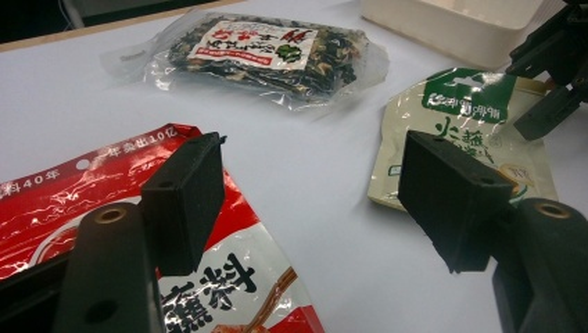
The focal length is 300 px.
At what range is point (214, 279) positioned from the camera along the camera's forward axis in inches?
6.26

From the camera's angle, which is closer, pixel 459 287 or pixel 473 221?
pixel 473 221

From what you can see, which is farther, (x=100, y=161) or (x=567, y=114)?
(x=567, y=114)

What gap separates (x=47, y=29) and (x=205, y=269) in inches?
83.80

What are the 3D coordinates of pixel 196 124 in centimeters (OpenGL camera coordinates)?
(-8.4, 3.7, -25.9)

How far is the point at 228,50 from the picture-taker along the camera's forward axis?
305 millimetres

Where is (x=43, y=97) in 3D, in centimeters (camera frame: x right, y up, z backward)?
(-22.9, 6.3, -27.3)

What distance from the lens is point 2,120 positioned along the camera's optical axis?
0.812 feet

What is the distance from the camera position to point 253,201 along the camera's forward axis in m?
0.205

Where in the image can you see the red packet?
(68,201)

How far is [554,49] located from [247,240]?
0.976 feet

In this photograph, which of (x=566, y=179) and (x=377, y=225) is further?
(x=566, y=179)

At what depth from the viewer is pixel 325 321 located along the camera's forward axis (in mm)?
155

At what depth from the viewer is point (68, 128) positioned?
245 millimetres

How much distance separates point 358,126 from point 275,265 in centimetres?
15.3

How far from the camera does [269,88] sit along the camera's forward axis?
273mm

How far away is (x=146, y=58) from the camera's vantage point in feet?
1.028

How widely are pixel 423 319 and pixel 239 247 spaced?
0.108 m
